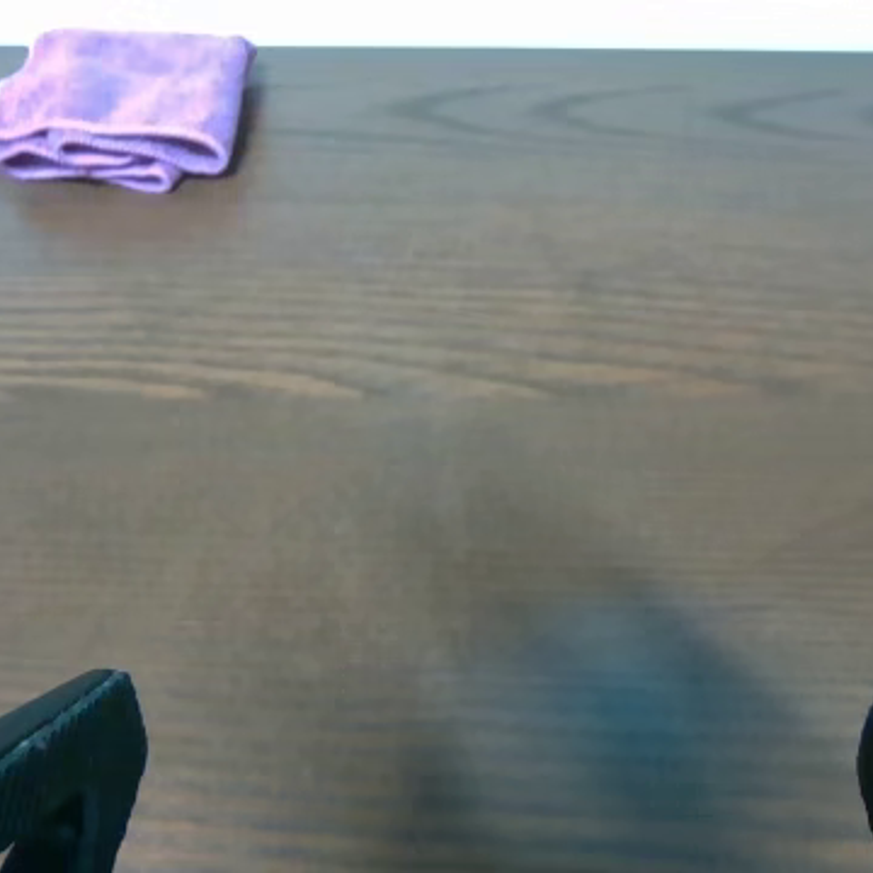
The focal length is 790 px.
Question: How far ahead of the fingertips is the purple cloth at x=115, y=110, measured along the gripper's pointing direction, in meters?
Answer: 0.366

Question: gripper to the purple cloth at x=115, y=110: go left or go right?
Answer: left

